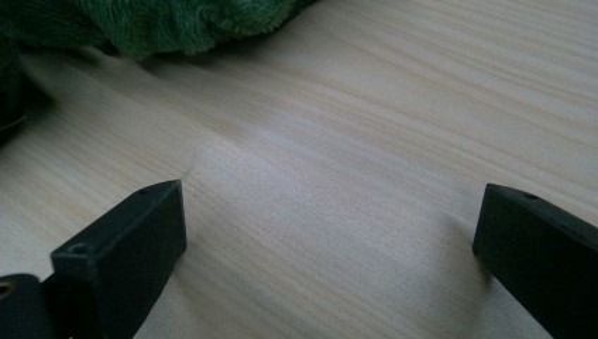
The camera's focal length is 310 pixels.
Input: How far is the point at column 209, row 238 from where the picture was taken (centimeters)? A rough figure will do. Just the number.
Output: 10
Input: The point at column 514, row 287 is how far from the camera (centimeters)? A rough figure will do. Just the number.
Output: 7
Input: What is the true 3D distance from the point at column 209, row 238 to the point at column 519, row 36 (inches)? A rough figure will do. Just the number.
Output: 6
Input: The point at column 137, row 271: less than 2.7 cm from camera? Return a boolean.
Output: False
